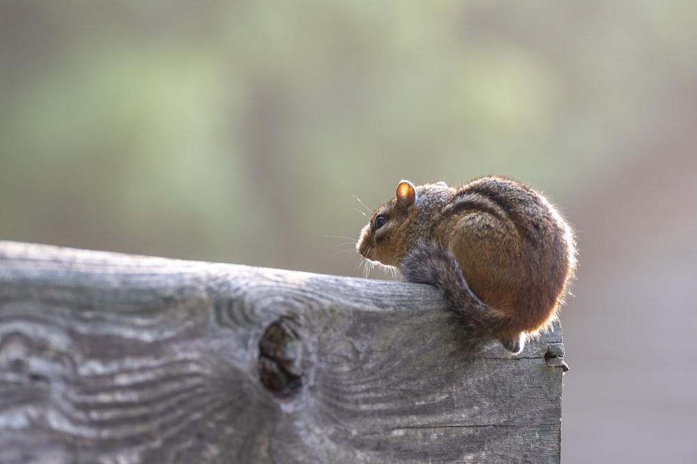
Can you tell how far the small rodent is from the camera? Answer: 64.2 centimeters
